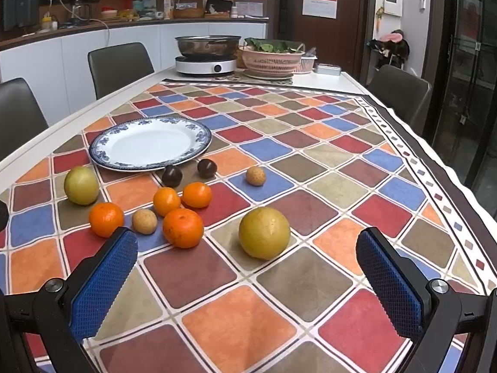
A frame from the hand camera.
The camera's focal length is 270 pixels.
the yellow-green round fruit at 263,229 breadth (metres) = 0.047
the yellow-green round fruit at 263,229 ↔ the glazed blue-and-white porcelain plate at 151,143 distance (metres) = 0.300
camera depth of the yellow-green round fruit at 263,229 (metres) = 0.228
